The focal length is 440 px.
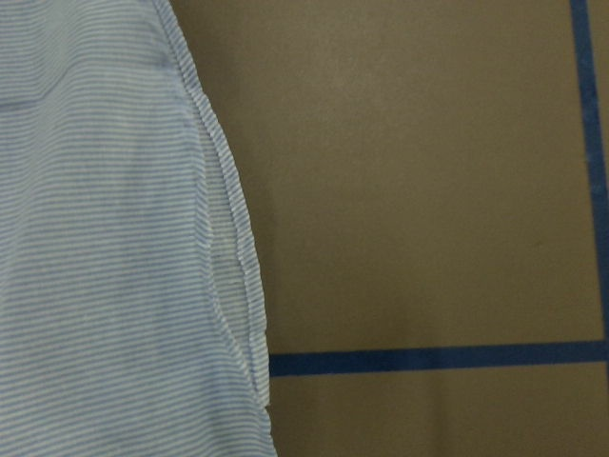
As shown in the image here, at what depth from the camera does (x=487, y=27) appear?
22.7cm

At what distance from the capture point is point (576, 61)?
0.753ft

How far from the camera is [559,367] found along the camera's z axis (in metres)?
0.205

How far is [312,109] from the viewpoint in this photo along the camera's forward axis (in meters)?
0.213

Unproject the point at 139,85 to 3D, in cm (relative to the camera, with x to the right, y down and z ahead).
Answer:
(-7.4, -6.3, 19.5)

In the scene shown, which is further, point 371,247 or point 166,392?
point 371,247

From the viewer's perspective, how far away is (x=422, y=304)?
8.01 inches

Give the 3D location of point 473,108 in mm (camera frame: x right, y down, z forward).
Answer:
(84, -60, 220)

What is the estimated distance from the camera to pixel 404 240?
207 mm

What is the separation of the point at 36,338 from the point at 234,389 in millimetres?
80

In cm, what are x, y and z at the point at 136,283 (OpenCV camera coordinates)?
(-7.0, 2.3, 18.2)

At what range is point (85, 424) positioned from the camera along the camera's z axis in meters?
0.169

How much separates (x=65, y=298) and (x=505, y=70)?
0.231m

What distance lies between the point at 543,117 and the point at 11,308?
0.257 m

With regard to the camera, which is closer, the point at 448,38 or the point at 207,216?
the point at 207,216

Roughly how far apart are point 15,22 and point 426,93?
0.652 ft

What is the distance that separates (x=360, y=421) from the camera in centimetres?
19.4

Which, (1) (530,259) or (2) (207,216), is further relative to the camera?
(1) (530,259)

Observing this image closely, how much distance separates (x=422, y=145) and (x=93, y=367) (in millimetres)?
175

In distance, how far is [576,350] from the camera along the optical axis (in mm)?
207

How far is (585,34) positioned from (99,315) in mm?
275
